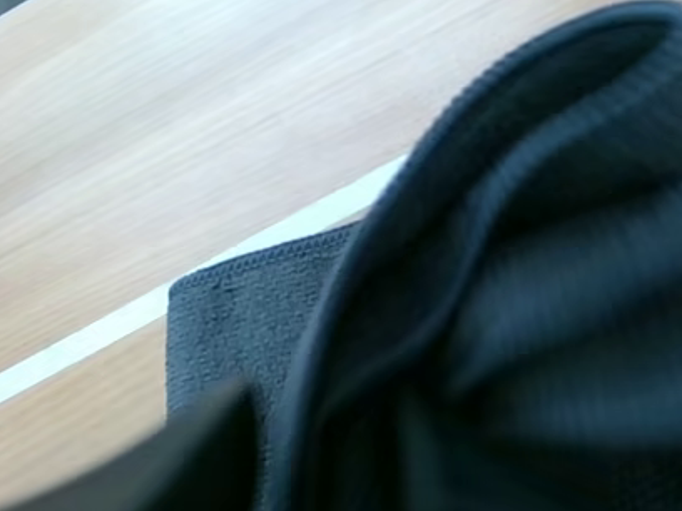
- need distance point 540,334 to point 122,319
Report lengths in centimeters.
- 16.0 centimeters or so.
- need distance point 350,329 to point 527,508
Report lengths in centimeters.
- 5.2 centimeters or so.
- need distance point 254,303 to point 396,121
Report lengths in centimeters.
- 8.3 centimeters or so.
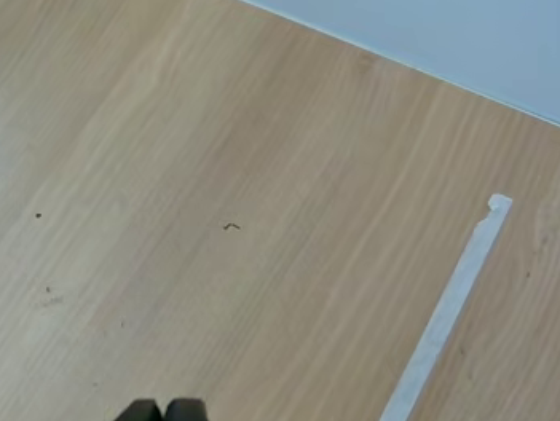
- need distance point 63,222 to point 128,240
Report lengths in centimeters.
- 4.3 centimeters or so.
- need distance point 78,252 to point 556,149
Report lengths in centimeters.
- 28.8 centimeters or so.
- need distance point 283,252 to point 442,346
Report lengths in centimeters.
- 10.1 centimeters or so.
